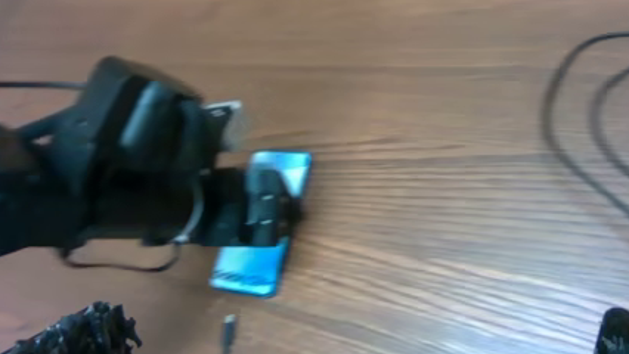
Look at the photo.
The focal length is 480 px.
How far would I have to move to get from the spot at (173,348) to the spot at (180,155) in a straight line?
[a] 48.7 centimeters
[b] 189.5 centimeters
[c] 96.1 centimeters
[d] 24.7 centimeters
[d]
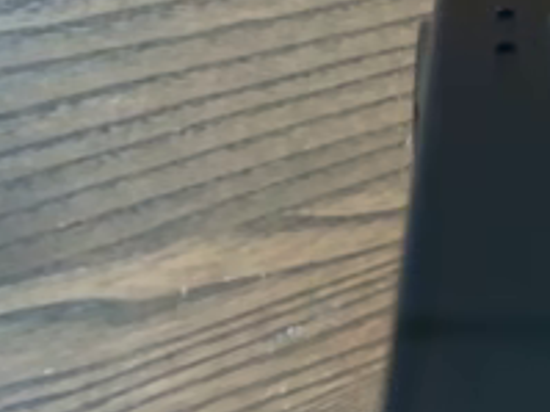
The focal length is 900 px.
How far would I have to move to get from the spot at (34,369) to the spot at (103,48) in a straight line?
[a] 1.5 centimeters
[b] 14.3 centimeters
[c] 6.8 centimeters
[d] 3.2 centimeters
[c]
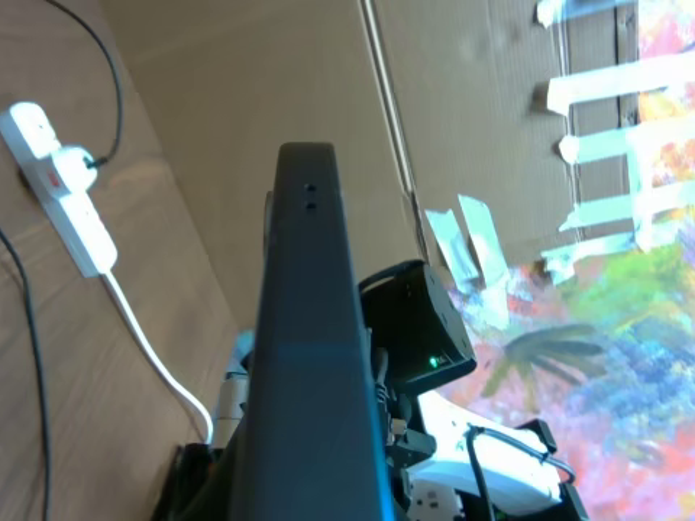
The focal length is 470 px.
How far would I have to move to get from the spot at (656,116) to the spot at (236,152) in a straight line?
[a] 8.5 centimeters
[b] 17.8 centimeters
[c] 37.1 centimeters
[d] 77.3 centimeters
[d]
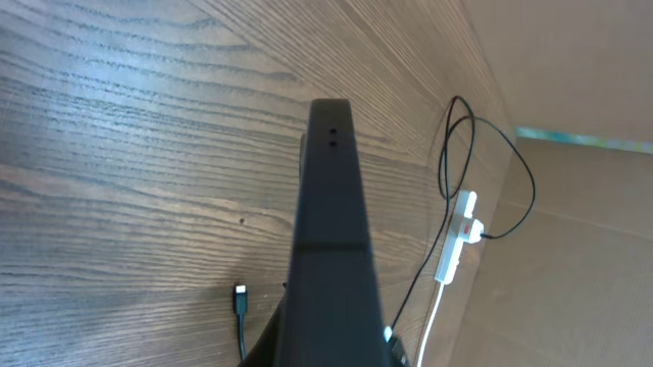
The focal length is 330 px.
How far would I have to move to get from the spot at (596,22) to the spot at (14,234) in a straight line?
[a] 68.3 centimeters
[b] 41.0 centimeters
[a]
